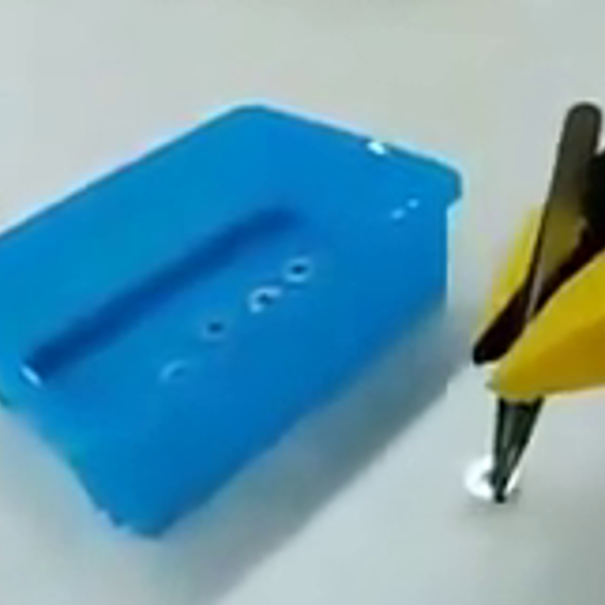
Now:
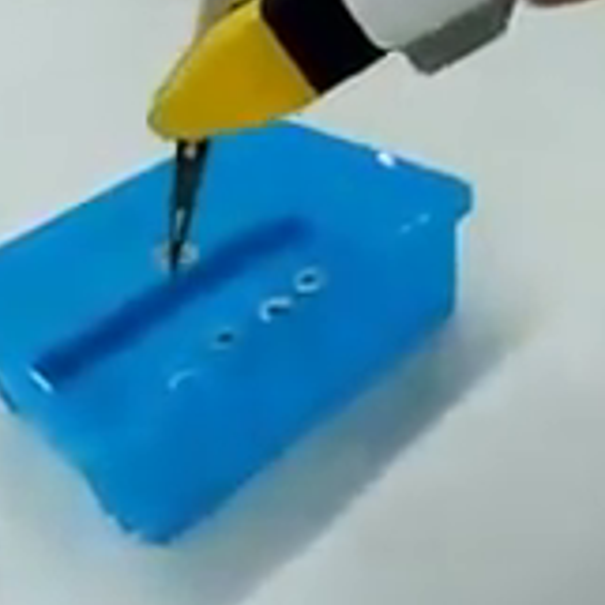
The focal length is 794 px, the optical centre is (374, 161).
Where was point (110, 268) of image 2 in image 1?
[99, 261]
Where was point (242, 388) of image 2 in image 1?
[232, 379]
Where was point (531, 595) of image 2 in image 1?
[526, 584]
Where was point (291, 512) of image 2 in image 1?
[284, 503]
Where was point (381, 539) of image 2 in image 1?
[374, 528]
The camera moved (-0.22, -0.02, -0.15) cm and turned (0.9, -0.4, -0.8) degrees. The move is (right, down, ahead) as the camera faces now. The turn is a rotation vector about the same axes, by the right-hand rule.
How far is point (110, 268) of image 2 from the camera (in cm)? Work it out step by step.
Match in image 1: (99, 261)
Lens distortion: too large to triangulate
Depth by eye ≈ 30.8 cm
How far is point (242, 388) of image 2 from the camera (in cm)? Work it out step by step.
Match in image 1: (232, 379)
Lens distortion: too large to triangulate
Depth by eye ≈ 22.4 cm
